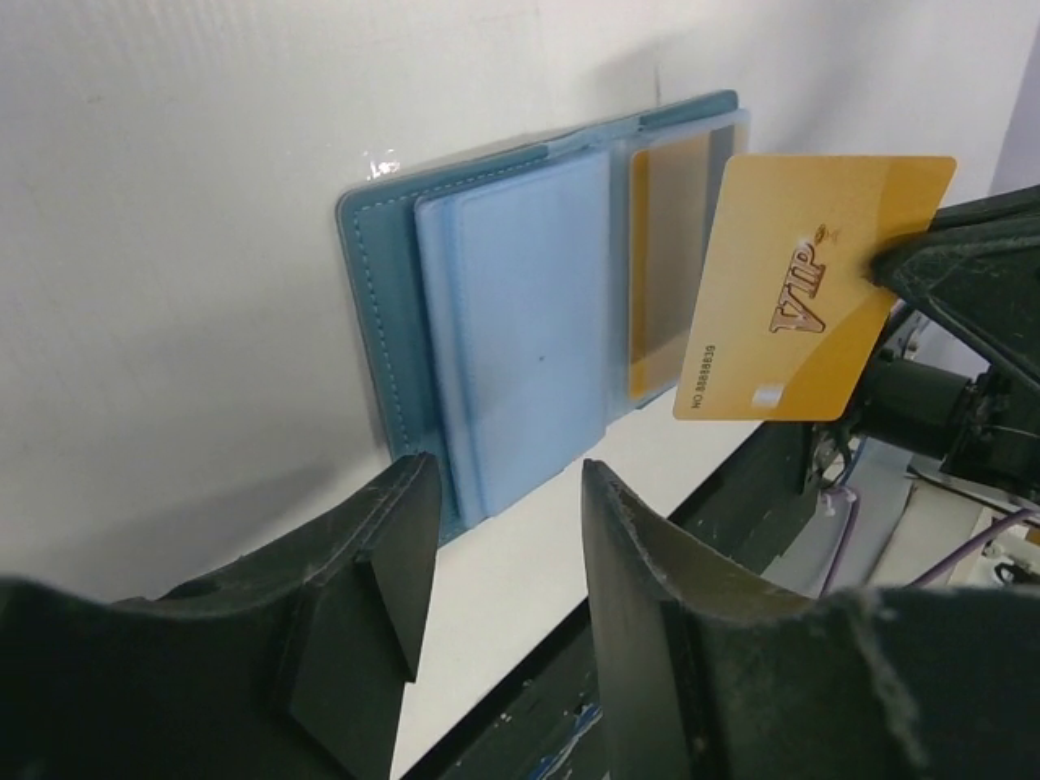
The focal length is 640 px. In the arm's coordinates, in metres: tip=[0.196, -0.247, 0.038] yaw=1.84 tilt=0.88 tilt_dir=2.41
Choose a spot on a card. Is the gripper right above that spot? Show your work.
Card: at (788, 312)
Where the gripper would land: (441, 428)
Offset right in the picture ≈ 0.082 m
Offset up in the picture ≈ 0.024 m
Picture right, in the arm's axes = (cos(yaw), sin(yaw)) = (cos(1.84), sin(1.84)) = (-0.266, 0.964)
Picture up, in the arm's axes = (-sin(yaw), cos(yaw)) = (-0.964, -0.266)
Move = offset right · picture right + offset up · picture up = 0.082 · (-0.266, 0.964) + 0.024 · (-0.964, -0.266) = (-0.045, 0.073) m
New position = tip + move = (0.196, -0.247) + (-0.045, 0.073) = (0.151, -0.174) m
Distance to move = √((-0.045)² + 0.073²) = 0.086 m
Lined up (within 0.02 m)? 0.086 ≥ 0.02, so no
